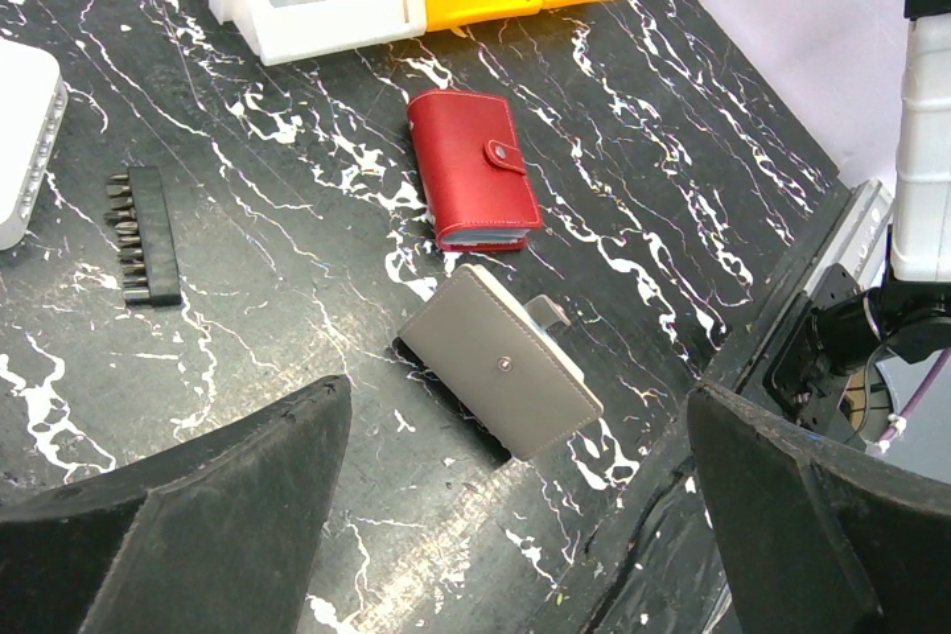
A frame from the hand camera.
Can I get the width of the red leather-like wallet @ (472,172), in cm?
roughly 7.1 centimeters
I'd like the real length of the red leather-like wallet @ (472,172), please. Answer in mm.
111 millimeters end to end.
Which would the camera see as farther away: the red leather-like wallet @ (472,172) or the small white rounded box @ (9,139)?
The red leather-like wallet, I'd say.
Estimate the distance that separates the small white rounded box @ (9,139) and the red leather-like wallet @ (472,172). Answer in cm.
Estimated: 23.1 centimeters.
